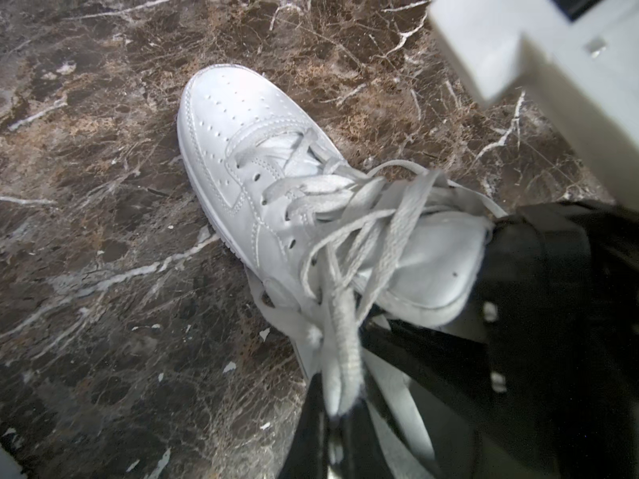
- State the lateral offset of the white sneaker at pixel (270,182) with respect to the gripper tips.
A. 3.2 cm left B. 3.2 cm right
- A. 3.2 cm left
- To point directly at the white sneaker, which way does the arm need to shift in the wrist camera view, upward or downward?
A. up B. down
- A. up
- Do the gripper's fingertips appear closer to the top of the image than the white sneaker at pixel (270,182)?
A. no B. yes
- A. no
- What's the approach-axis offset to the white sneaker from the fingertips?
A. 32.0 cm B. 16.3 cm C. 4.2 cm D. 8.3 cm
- D. 8.3 cm
